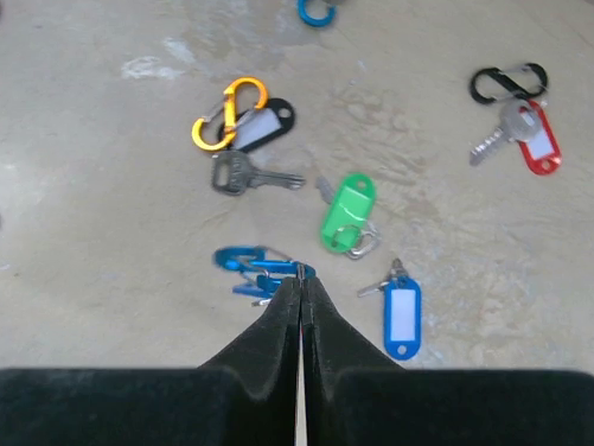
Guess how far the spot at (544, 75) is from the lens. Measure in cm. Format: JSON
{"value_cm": 29.0}
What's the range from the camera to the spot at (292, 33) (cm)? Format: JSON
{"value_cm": 28.1}
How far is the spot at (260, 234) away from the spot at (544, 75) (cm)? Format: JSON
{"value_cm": 20.4}
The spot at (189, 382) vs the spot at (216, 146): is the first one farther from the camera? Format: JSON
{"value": false}
